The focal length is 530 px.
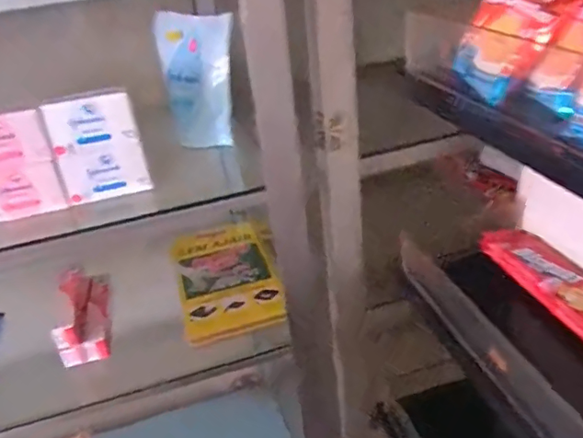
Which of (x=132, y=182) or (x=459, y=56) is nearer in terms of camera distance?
(x=459, y=56)

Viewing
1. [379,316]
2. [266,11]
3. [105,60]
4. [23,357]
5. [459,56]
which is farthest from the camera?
[23,357]

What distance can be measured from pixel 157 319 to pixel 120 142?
46.7 cm

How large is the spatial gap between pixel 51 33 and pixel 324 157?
0.395m

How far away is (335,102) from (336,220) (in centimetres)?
14.2

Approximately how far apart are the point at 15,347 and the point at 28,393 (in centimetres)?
24.2

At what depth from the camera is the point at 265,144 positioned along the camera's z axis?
513 millimetres

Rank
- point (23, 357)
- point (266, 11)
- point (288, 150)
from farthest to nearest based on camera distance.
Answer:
point (23, 357) → point (288, 150) → point (266, 11)

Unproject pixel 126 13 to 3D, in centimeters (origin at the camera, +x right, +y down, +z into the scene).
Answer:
(-26.1, -32.4, 83.4)

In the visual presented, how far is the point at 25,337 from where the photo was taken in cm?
104.5

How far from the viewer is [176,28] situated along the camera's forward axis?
0.638 meters

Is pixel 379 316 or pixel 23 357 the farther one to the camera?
pixel 23 357

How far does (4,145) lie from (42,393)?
1.624ft

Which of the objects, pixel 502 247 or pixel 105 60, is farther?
pixel 105 60

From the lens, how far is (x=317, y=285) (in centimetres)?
63.9

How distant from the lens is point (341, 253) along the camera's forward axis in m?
0.639

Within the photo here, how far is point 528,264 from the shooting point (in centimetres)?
51.5

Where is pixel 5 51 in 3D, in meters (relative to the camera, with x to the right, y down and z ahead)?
(-0.314, -0.184, 0.580)

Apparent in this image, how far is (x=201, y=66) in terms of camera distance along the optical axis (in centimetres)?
65.3

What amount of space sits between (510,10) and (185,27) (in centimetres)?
39.7

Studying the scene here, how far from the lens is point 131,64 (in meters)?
0.924

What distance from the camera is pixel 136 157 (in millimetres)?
586

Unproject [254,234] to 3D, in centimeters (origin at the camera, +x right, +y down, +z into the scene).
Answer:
(-5.8, 2.4, 82.8)
